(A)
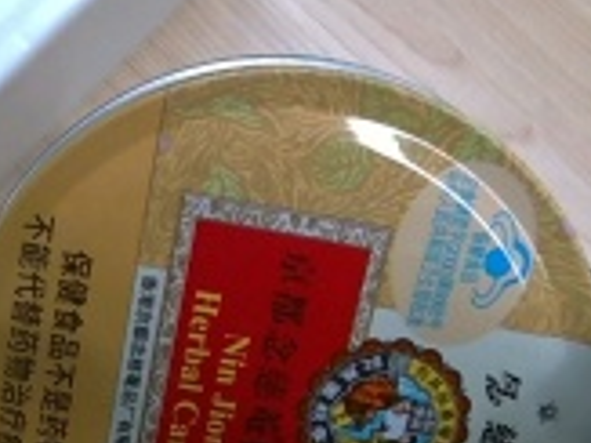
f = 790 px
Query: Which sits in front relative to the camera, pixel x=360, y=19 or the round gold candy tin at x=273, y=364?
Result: Should be the round gold candy tin at x=273, y=364.
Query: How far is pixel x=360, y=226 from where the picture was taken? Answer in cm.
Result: It's about 7.8 cm away.
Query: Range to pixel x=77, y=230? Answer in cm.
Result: I'd estimate 7.5 cm.
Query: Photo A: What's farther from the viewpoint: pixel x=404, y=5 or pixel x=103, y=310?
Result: Pixel x=404, y=5 lies farther out.
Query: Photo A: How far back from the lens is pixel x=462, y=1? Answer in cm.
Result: About 26.2 cm.
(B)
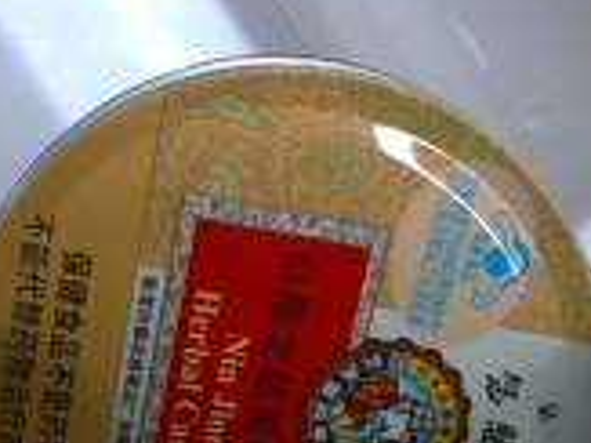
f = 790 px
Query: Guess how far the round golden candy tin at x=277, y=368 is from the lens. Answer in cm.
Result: About 7.9 cm from the camera.
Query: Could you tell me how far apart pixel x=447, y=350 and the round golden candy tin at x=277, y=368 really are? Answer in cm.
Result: Roughly 1.7 cm.
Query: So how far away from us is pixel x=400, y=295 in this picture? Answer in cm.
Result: 7.9 cm, roughly.
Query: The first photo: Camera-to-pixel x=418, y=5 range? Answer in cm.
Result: 25.9 cm from the camera.
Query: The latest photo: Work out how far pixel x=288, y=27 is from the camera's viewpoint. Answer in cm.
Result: Roughly 26.1 cm.
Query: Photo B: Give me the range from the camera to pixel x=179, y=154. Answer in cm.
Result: The camera is 7.5 cm from pixel x=179, y=154.
